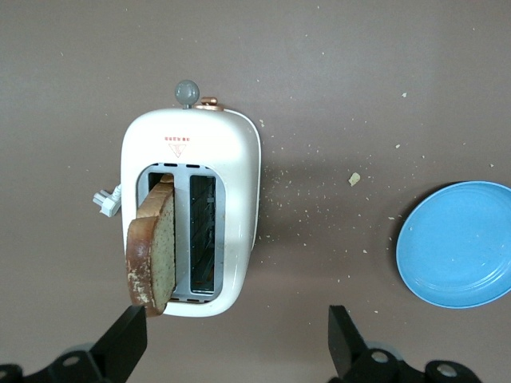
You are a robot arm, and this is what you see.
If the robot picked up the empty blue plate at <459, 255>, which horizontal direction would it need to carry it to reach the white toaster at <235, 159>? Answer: Left
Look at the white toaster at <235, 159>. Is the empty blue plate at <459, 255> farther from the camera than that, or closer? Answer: Farther
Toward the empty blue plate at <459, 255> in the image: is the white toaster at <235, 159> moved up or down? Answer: Down
